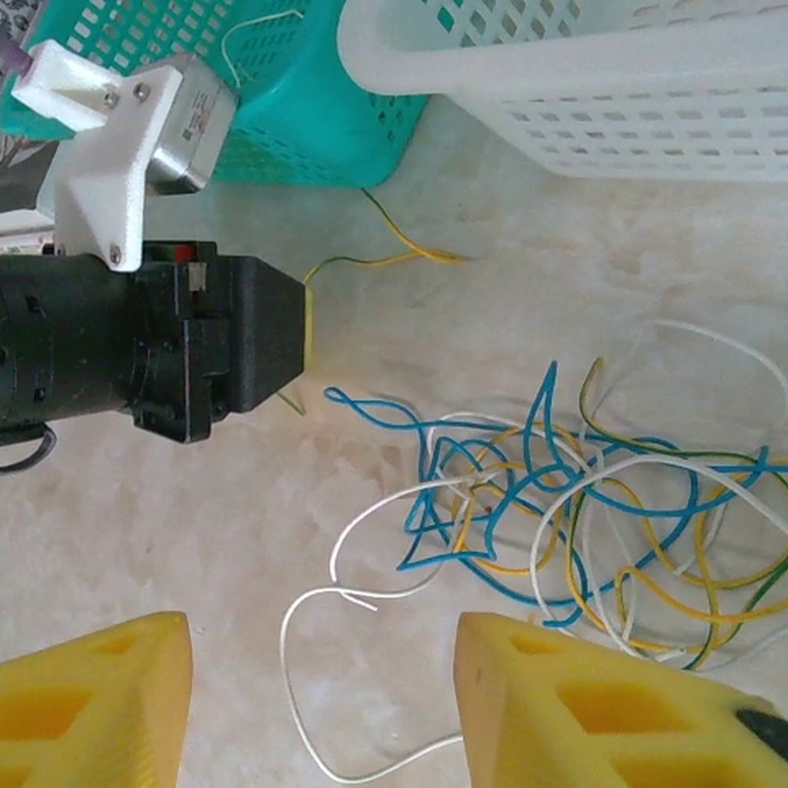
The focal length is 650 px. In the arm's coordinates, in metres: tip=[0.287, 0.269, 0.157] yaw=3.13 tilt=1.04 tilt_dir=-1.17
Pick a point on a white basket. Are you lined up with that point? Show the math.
White basket: at (609, 89)
Spot straight below the gripper: (587, 682)
Error right in the image ≈ 0.055 m
Error up in the image ≈ 0.123 m
Image right, in the arm's axes = (cos(yaw), sin(yaw)) = (cos(3.13), sin(3.13)) = (-1.000, 0.012)
Image up, in the arm's axes = (-sin(yaw), cos(yaw)) = (-0.012, -1.000)
Move = error right × image right + error up × image up = 0.055 × (-1.000, 0.012) + 0.123 × (-0.012, -1.000) = (-0.056, -0.122) m
Goal = tip + move = (0.287, 0.269) + (-0.056, -0.122) = (0.231, 0.147) m
Distance to move = √((-0.056)² + (-0.122)²) = 0.134 m
Lined up (within 0.02 m)? 0.134 ≥ 0.02, so no
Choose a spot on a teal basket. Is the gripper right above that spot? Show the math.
Teal basket: at (307, 127)
Spot straight below the gripper: (587, 682)
Error right in the image ≈ -0.051 m
Error up in the image ≈ 0.204 m
Image right, in the arm's axes = (cos(yaw), sin(yaw)) = (cos(3.13), sin(3.13)) = (-1.000, 0.012)
Image up, in the arm's axes = (-sin(yaw), cos(yaw)) = (-0.012, -1.000)
Move = error right × image right + error up × image up = -0.051 × (-1.000, 0.012) + 0.204 × (-0.012, -1.000) = (0.049, -0.205) m
Goal = tip + move = (0.287, 0.269) + (0.049, -0.205) = (0.336, 0.064) m
Distance to move = √(0.049² + (-0.205)²) = 0.211 m
Lined up (within 0.02 m)? 0.211 ≥ 0.02, so no
